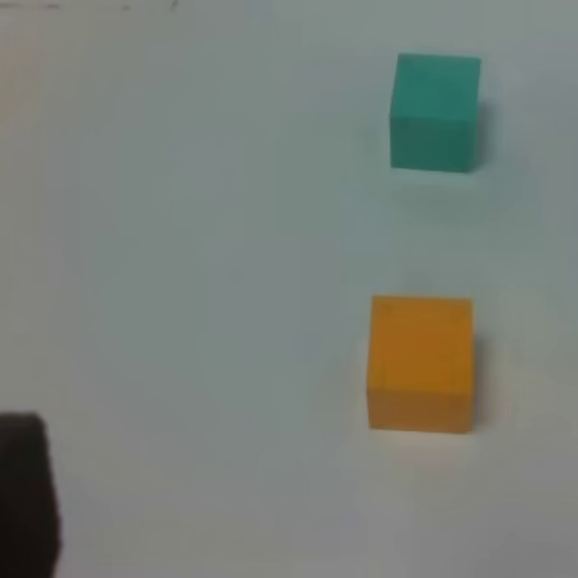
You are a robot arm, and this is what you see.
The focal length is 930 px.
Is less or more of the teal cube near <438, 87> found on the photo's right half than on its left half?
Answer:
more
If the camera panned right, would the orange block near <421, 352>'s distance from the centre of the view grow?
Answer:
no
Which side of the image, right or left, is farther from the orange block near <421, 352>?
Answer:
left
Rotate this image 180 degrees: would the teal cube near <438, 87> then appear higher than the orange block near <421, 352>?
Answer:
no
